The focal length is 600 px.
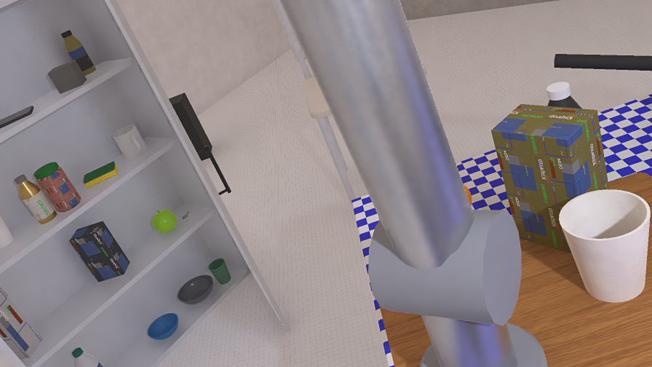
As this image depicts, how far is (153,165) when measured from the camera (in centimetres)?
211.1

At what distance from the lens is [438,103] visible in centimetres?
289.8

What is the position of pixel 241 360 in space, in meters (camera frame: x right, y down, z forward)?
(-0.261, 0.549, 1.846)

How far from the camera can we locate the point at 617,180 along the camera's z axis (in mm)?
856

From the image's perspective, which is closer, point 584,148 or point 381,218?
point 381,218

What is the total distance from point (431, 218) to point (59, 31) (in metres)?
1.704

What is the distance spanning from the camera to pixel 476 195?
94.7cm

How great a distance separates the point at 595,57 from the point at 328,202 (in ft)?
5.370

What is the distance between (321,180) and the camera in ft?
8.700

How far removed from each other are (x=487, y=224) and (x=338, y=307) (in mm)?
1435

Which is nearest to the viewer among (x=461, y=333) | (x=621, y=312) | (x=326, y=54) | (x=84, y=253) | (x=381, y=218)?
(x=326, y=54)

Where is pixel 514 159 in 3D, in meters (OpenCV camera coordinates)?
(0.235, -0.030, 0.743)

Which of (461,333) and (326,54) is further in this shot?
(461,333)

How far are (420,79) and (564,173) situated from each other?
340 mm

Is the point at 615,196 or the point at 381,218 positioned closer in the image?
the point at 381,218

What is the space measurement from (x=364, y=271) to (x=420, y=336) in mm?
1269

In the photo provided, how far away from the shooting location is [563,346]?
65.2 centimetres

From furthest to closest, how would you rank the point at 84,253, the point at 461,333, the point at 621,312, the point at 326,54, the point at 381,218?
the point at 84,253 → the point at 621,312 → the point at 461,333 → the point at 381,218 → the point at 326,54

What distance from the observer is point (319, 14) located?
0.392 m

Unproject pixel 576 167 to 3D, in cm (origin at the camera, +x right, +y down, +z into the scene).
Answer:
(29.0, -1.9, 68.8)

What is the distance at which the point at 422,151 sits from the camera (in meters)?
0.453

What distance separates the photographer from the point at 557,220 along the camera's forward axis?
0.749m

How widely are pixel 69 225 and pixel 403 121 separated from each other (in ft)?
5.650
